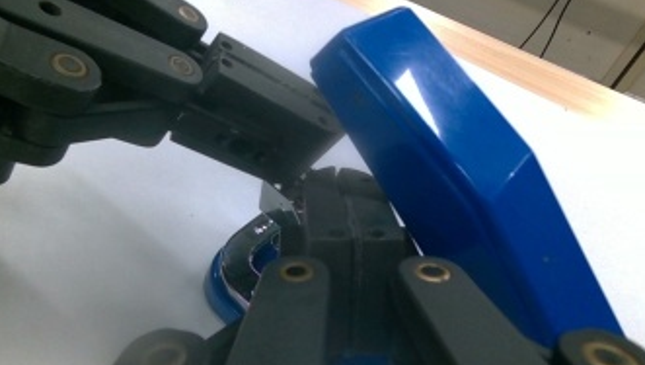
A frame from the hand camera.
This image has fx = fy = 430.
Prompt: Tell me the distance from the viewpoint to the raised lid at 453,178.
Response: ~0.079 m

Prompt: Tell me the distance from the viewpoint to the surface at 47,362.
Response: ~0.114 m

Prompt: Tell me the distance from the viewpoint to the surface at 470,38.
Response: ~0.342 m

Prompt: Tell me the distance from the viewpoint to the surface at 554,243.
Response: ~0.088 m

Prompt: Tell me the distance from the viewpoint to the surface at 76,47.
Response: ~0.067 m

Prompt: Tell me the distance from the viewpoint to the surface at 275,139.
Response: ~0.101 m

